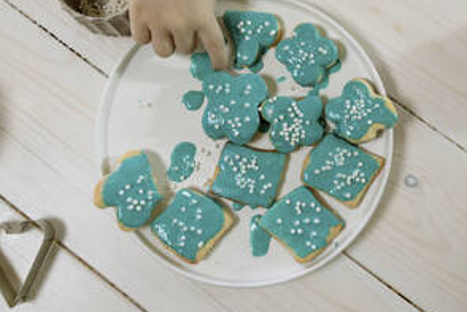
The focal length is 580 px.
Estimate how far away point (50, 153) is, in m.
0.514
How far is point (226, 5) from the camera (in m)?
0.531
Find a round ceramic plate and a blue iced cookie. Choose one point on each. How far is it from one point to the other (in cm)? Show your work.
Round ceramic plate: at (170, 123), depth ≈ 51.1 cm
Blue iced cookie: at (302, 223), depth ≈ 48.4 cm
Difference in the image plane ≈ 14.0 cm
Depth difference = 51.1 - 48.4 = 2.7 cm
Straight-line distance = √(difference in the image plane² + depth difference²) = √(14.0² + 2.7²) = 14.3 cm
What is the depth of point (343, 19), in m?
0.537
